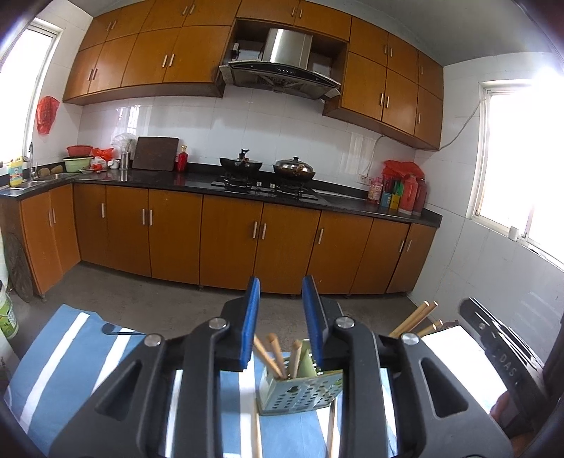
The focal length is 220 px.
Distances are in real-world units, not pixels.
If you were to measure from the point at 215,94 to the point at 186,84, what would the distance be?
0.321 metres

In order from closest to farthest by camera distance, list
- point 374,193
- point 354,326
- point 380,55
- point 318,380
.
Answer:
1. point 354,326
2. point 318,380
3. point 380,55
4. point 374,193

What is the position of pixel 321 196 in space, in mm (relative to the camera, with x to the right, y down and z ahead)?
(320, -272, 1708)

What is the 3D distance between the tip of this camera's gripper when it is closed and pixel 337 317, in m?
0.053

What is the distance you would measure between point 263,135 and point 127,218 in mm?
1278

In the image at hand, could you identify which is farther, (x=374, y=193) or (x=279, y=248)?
(x=374, y=193)

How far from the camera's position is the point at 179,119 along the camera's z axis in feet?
5.184

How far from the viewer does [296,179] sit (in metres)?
1.546

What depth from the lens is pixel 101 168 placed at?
1.400 m

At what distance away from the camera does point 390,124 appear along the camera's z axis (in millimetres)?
1469

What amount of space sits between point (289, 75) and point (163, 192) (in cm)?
115.4

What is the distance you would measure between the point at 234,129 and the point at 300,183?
752 mm

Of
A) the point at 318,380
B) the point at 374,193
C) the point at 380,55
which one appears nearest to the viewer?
the point at 318,380

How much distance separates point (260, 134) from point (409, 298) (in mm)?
2119

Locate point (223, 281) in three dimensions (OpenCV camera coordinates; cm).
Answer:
(-41.9, 37.4, 149.6)

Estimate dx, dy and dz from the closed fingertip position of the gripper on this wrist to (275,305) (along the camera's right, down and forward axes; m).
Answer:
(-0.041, 0.528, 1.403)

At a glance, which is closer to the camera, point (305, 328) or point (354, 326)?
point (354, 326)

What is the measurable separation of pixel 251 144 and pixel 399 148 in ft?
4.973

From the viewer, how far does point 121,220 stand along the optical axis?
1226 mm

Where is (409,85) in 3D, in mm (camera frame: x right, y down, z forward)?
(1146, -1293, 1353)

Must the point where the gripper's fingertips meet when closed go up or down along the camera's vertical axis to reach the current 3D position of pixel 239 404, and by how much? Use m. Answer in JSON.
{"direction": "down", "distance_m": 0.263}

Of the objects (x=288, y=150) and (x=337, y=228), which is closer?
(x=337, y=228)

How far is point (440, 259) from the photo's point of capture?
1532 millimetres

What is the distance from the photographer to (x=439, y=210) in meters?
1.616

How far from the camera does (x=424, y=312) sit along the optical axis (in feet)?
0.649

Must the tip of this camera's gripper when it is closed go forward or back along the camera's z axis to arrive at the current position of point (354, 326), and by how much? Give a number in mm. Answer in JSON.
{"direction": "back", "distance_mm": 54}

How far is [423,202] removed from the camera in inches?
69.27
